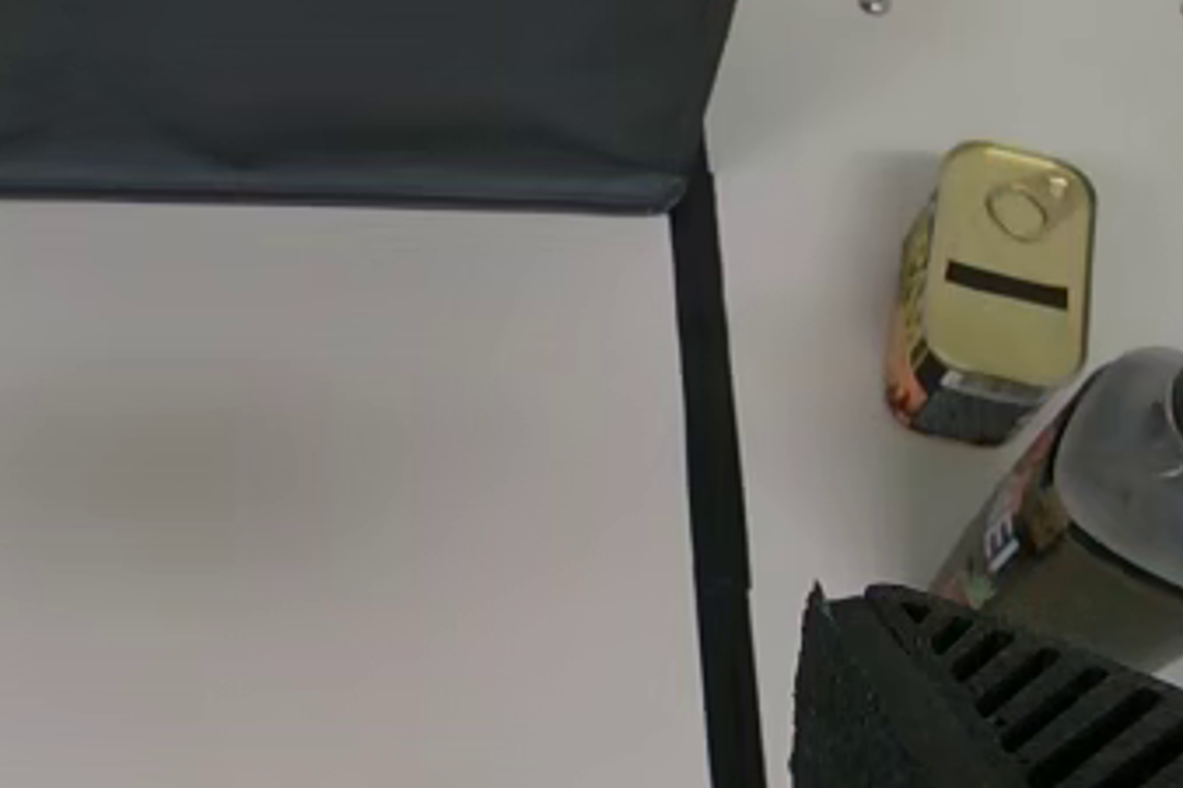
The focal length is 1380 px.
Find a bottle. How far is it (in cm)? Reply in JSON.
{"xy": [1160, 509], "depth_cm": 34.3}
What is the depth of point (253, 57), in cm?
48.1
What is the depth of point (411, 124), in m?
0.51
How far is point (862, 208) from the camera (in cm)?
54.8
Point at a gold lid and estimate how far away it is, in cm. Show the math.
Position in the image: (1009, 253)
Edge pixels: (932, 254), (1085, 274)
Size in the image = √((1085 - 932)² + (274 - 254)²) = 154 px
Actual size ≈ 5.4 cm
Distance from the camera = focal length · actual size / size in the image = 1380 · 5.4 / 154 = 48.4 cm
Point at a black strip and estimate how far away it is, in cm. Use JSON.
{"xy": [698, 281], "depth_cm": 53.2}
